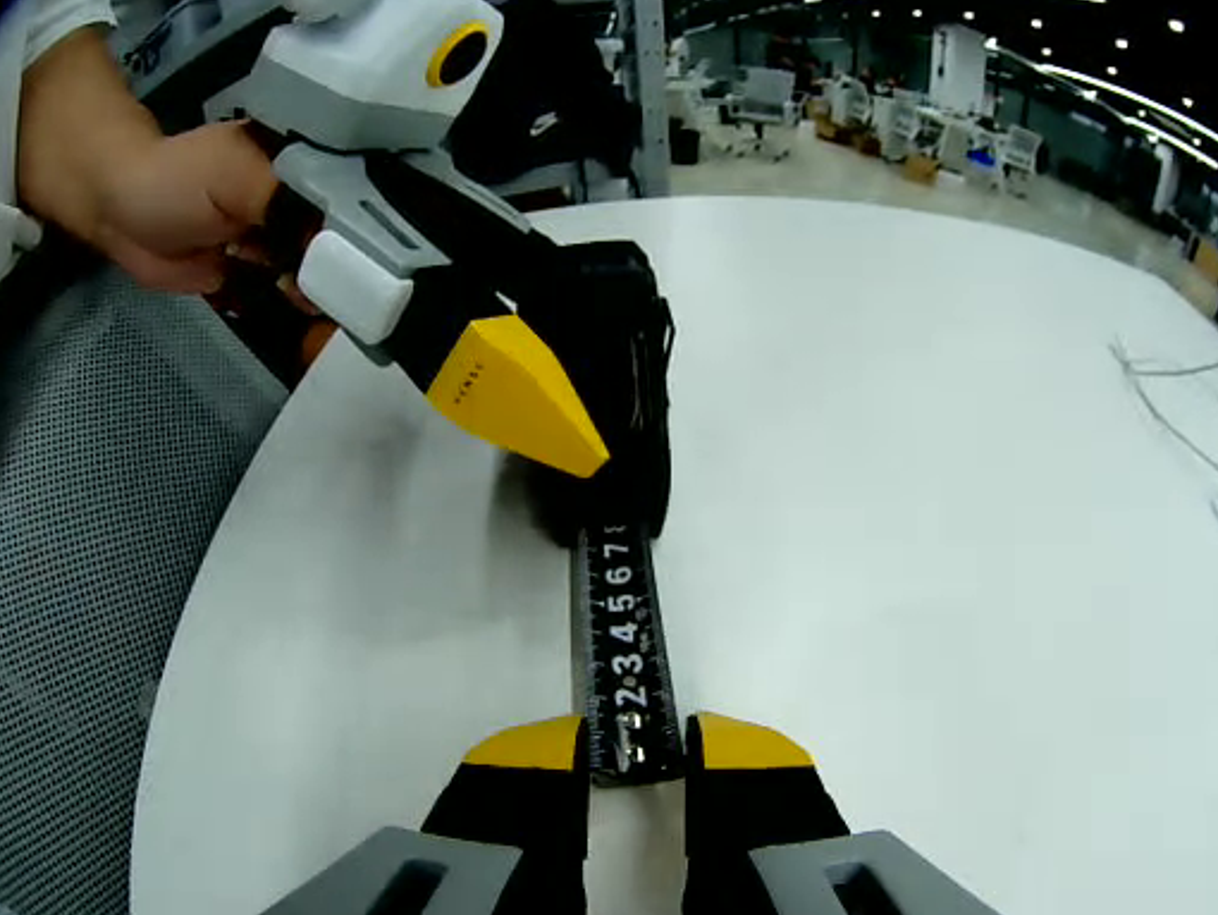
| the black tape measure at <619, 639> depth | 12.4 centimetres |
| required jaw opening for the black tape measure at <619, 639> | 2.2 centimetres |
